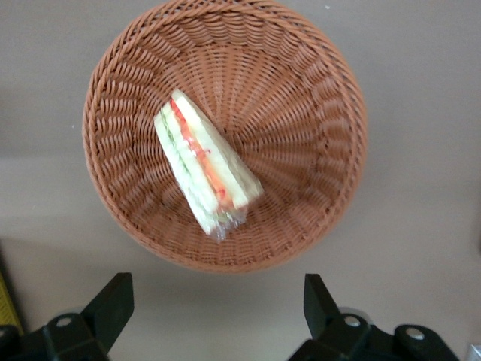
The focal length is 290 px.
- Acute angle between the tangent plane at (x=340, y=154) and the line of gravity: 32°
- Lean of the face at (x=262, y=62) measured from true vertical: 76°
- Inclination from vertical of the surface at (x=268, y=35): 25°
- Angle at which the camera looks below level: 71°
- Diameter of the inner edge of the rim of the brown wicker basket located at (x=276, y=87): 27.5 cm
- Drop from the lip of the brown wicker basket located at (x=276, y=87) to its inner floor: 4.3 cm
